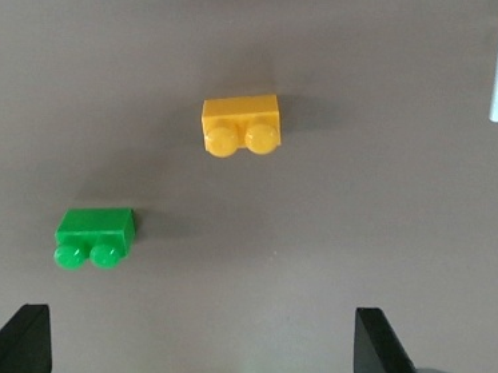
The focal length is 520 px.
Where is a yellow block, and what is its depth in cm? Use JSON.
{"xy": [242, 126], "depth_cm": 41.4}
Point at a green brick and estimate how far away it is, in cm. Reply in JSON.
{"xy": [96, 238], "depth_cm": 46.5}
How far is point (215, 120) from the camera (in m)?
0.413
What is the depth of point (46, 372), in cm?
15.7
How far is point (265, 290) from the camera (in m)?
0.541
